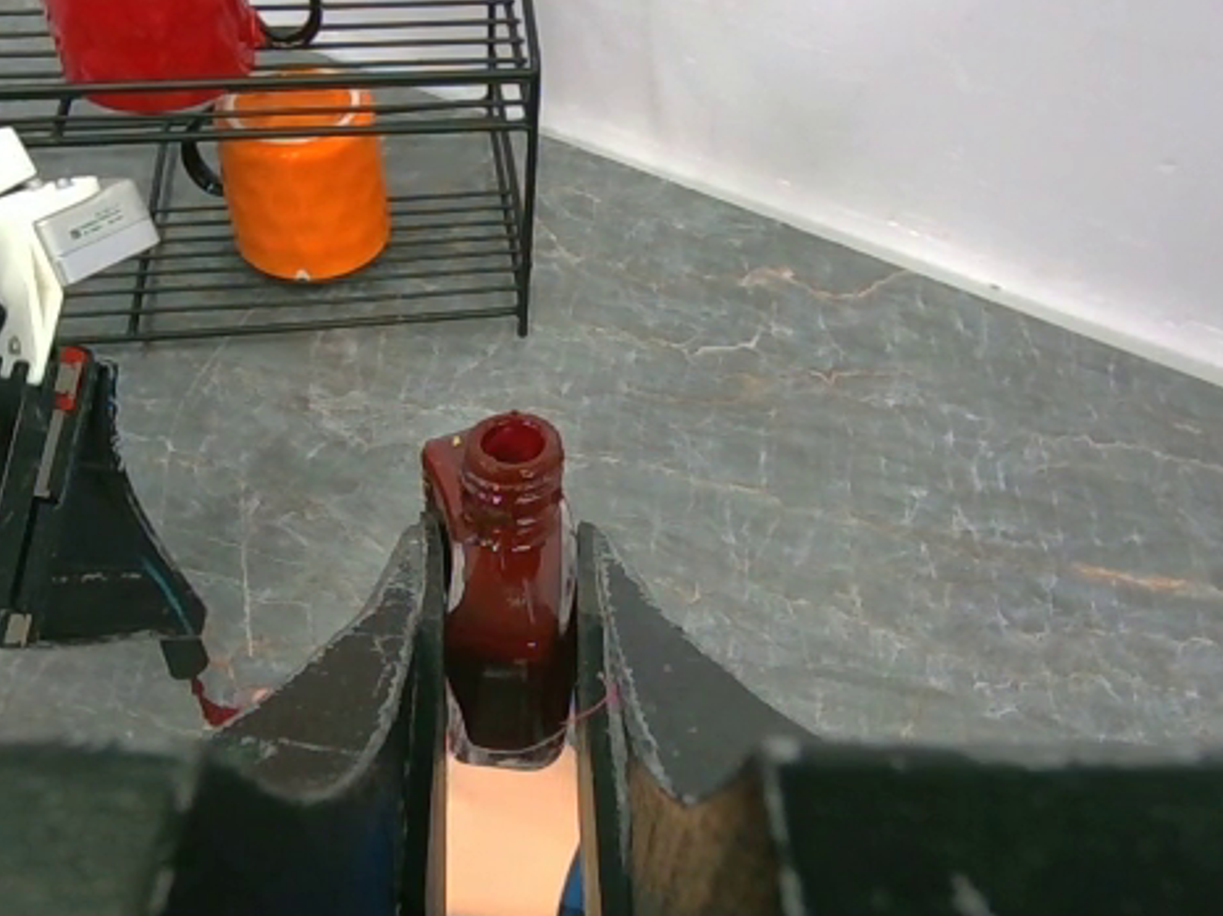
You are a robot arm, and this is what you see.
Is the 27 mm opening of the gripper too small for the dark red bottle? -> no
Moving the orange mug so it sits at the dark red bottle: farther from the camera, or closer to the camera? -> closer
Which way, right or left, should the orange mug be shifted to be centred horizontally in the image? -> right
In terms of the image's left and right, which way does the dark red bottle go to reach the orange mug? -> left
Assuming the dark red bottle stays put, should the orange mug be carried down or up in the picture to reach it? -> down
